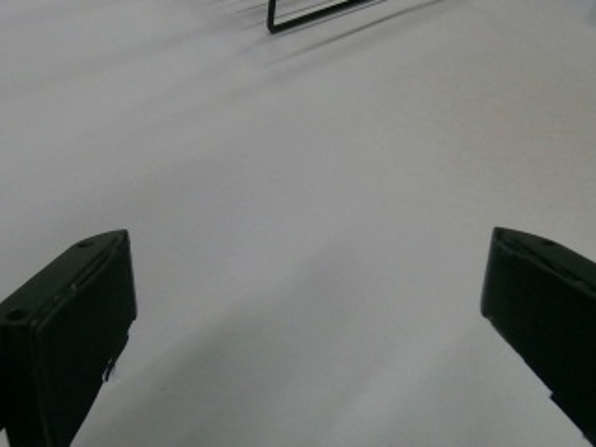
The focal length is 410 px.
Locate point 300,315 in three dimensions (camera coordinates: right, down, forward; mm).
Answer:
(1, 33, 147)

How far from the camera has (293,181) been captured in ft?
0.61

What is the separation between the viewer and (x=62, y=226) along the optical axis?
0.15 meters

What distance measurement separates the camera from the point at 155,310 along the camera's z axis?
0.14 meters

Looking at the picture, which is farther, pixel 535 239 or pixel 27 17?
pixel 27 17

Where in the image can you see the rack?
(319, 15)

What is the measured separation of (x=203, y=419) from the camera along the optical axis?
0.397 ft

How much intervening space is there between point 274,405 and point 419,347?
0.06 meters

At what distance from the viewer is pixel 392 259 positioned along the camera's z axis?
169 millimetres

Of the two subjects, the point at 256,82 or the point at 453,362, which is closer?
the point at 453,362

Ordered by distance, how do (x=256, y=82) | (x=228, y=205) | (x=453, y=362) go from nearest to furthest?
(x=453, y=362) → (x=228, y=205) → (x=256, y=82)

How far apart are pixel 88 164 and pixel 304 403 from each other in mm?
132

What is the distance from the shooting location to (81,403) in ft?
0.22

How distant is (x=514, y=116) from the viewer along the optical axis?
24.4cm

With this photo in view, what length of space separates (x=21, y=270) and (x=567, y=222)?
0.767ft

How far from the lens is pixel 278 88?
224mm

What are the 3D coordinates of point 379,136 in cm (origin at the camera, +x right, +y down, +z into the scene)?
(4.2, -4.5, 21.3)

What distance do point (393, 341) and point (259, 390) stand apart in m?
0.05
